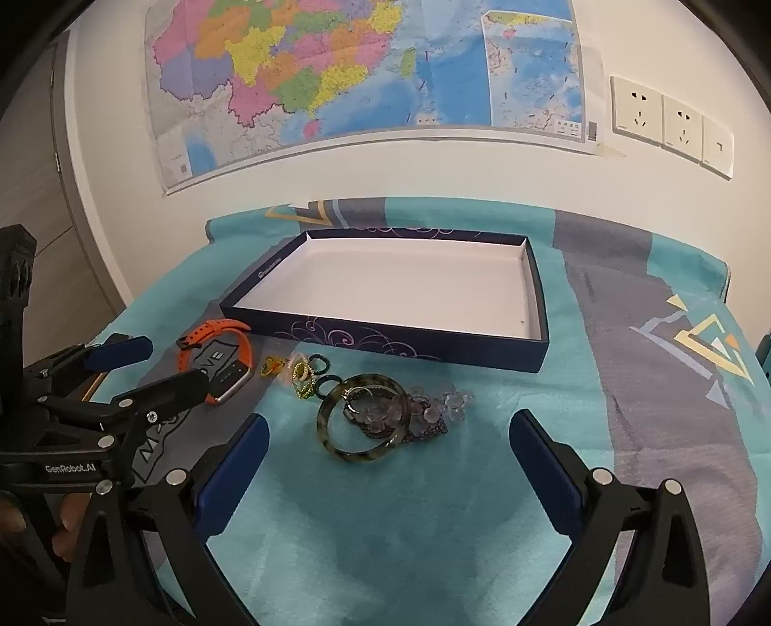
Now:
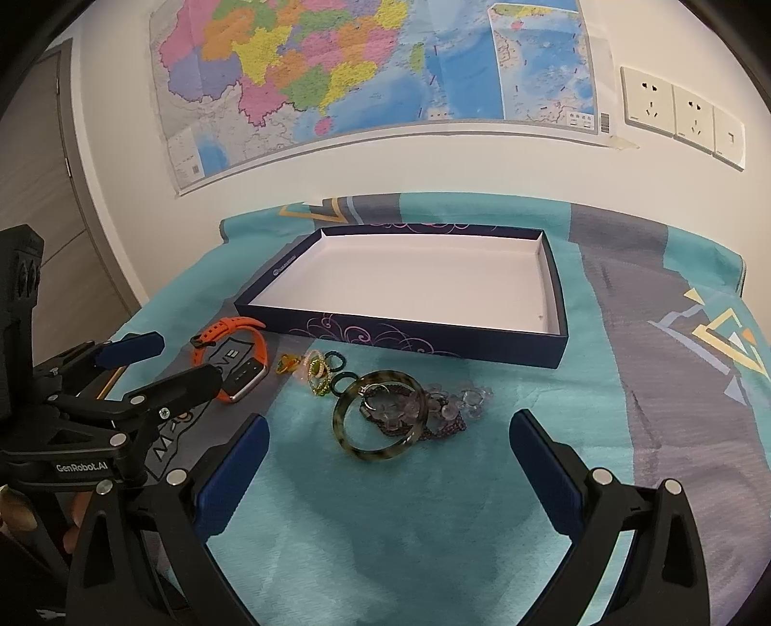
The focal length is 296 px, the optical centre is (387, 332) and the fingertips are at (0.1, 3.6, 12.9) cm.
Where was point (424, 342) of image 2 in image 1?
[407, 346]
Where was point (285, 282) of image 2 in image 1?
[270, 284]
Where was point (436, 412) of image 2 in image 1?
[419, 415]
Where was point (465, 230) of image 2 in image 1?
[449, 235]
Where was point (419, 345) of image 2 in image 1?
[402, 349]
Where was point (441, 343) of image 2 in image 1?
[423, 347]
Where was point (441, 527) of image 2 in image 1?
[425, 527]
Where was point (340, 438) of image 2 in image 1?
[324, 440]
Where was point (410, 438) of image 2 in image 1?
[393, 440]
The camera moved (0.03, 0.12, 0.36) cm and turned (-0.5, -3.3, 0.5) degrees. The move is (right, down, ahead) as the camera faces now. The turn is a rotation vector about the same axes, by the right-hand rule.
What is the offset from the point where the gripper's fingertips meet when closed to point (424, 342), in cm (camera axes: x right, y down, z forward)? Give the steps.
Same point in image 1: (407, 346)
Lens distortion: small
With the camera's turn undone = (407, 346) rotated by (0.5, 3.3, -0.5) degrees = (424, 343)
Shift in y = 343 − 342 = 1 px, too small to triangulate
Depth ≈ 21.3 cm
Right of the camera = (x − centre x) × depth / focal length = (424 − 387) × 21.3 / 296 = 2.7 cm
Down from the camera = (y − centre y) × depth / focal length = (342 − 332) × 21.3 / 296 = 0.7 cm
From the fingertips = (right, down, depth) − fingertips = (2.7, 0.7, 21.3) − (0.1, 3.6, 12.9) = (2.6, -2.9, 8.4) cm
Between the fingers? no
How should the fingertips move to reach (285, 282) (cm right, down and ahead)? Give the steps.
Same point in image 1: (270, 284)
Lens distortion: small
With the camera's turn undone = (270, 284) rotated by (0.5, 3.3, -0.5) degrees = (289, 283)
Shift in x = 289 − 285 = 4 px, too small to triangulate
Depth ≈ 33.0 cm
Right of the camera ≈ -12.0 cm
Down from the camera ≈ -5.9 cm
From the fingertips = (right, down, depth) − fingertips = (-12.0, -5.9, 33.0) − (0.1, 3.6, 12.9) = (-12.1, -9.5, 20.1) cm
Between the fingers? no
